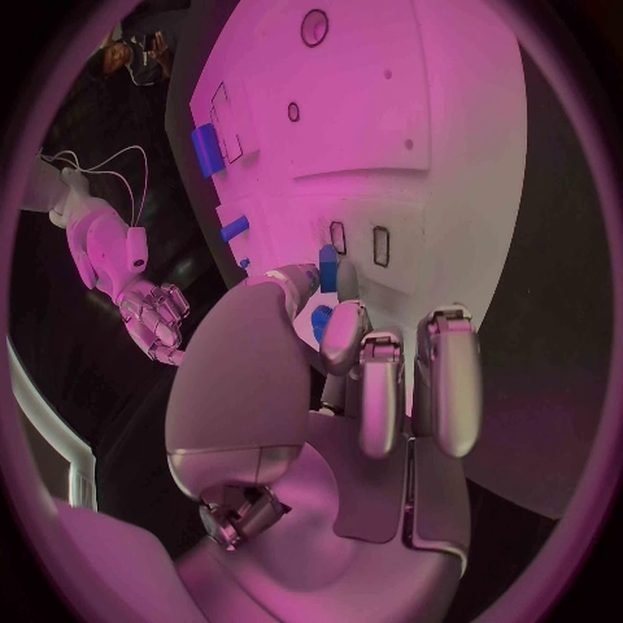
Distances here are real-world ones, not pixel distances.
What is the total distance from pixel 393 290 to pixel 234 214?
24.4 centimetres

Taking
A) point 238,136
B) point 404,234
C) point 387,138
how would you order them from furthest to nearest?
point 238,136 → point 404,234 → point 387,138

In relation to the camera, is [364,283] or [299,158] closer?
[299,158]

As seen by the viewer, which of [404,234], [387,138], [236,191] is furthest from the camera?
[236,191]

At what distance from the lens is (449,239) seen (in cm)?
8.7

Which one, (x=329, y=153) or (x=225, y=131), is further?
(x=225, y=131)

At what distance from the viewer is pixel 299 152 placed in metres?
0.120

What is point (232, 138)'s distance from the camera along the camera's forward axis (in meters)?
0.139

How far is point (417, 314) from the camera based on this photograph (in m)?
0.131

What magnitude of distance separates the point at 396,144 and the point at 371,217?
42 millimetres

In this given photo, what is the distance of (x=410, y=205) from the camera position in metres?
0.090

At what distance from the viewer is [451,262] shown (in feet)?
0.307

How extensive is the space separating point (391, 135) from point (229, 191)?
0.251 metres

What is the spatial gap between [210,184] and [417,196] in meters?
0.351

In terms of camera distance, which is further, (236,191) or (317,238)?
(236,191)

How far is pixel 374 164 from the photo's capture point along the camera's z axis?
9.0cm

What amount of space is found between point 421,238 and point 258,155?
0.555ft

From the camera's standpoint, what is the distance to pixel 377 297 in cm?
15.4

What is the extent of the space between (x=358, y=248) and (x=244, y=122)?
0.496 feet

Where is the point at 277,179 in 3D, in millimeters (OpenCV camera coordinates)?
(-37, -108, 160)

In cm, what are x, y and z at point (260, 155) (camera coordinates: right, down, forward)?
(-5.6, -13.3, 15.5)

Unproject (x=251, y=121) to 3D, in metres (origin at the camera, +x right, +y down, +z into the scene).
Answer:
(-0.062, -0.153, 0.132)

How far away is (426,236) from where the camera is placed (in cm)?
9.8
